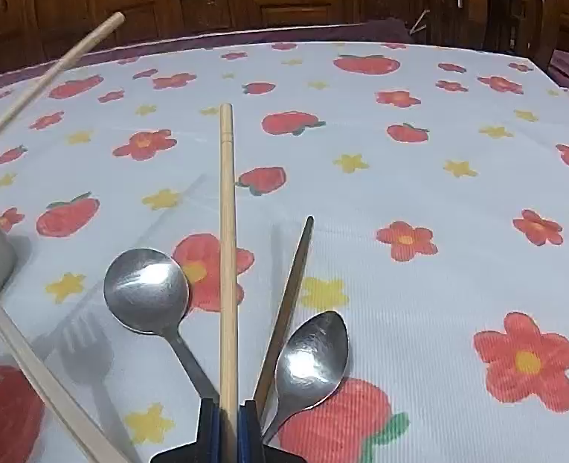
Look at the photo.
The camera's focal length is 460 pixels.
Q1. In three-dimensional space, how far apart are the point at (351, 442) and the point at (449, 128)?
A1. Around 301 mm.

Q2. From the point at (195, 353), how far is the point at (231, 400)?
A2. Around 91 mm.

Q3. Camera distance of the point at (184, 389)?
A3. Around 189 mm.

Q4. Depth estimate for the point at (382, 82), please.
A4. Around 473 mm.

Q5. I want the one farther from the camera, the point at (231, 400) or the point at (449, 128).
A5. The point at (449, 128).

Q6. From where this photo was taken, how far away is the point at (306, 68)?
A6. Around 520 mm.

